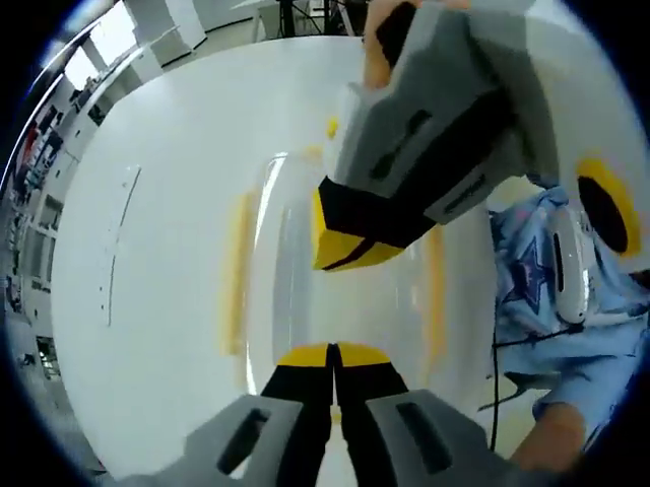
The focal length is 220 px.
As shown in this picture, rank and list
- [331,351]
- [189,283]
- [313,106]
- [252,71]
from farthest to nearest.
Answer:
[252,71]
[313,106]
[189,283]
[331,351]

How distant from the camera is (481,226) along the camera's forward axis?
226mm

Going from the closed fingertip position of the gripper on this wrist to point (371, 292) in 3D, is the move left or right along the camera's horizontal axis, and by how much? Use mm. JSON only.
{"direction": "right", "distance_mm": 41}

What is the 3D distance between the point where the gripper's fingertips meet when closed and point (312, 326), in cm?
7.0

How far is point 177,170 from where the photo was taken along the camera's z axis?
25.8cm

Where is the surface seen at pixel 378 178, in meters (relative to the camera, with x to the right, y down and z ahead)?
(0.015, -0.021, 0.066)

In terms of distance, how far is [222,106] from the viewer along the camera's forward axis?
31.7 centimetres

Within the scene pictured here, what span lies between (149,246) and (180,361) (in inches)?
6.17

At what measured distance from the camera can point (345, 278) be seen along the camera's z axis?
8.01 inches

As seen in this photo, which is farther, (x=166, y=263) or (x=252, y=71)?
(x=252, y=71)

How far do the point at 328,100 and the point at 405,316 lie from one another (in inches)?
13.44

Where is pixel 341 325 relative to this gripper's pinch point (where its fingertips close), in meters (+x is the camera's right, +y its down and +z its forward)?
(0.013, 0.026, 0.063)

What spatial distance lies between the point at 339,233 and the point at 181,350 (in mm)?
224

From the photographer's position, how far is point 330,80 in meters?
0.340

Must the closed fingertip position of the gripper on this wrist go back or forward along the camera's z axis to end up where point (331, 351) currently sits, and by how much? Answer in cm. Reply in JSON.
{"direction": "back", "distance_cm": 2.7}

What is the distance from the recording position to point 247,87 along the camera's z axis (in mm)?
340

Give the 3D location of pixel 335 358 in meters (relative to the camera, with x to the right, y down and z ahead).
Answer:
(0.002, 0.056, 0.092)

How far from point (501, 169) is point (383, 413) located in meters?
0.098

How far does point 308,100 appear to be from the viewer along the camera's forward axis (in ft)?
1.012

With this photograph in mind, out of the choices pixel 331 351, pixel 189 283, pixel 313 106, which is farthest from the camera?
pixel 313 106

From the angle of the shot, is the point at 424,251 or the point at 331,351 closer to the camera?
the point at 331,351

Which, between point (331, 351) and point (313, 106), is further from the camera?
point (313, 106)

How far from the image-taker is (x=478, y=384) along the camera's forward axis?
0.157 meters

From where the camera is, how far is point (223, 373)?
16.6 centimetres

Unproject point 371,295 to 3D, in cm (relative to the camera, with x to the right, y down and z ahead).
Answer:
(3.9, 5.1, 19.8)

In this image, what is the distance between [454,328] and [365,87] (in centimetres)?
22.4

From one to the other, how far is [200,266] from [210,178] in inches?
4.83
